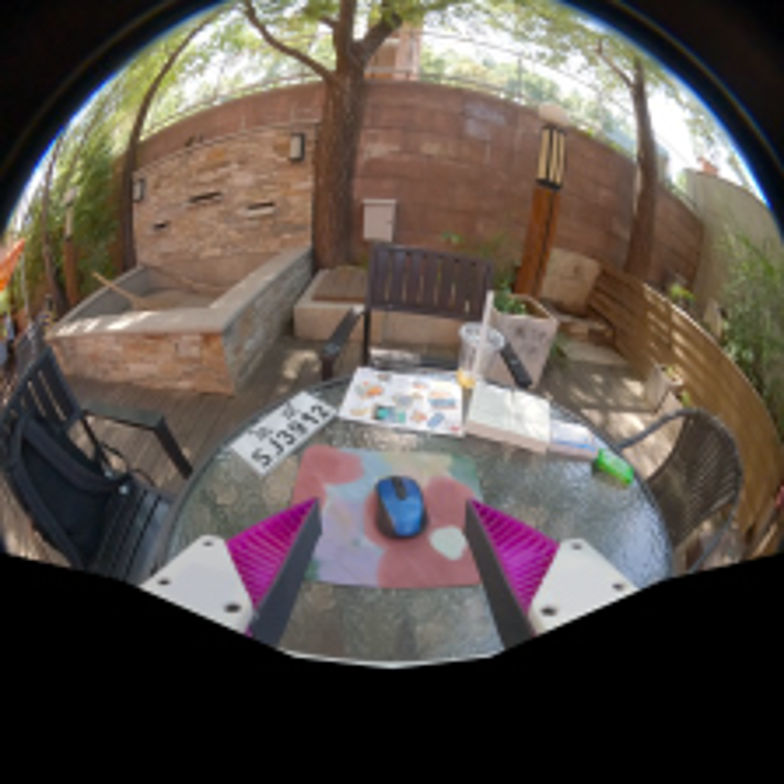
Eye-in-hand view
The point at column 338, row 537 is 0 millimeters above the table.
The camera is 350 millimeters above the table.
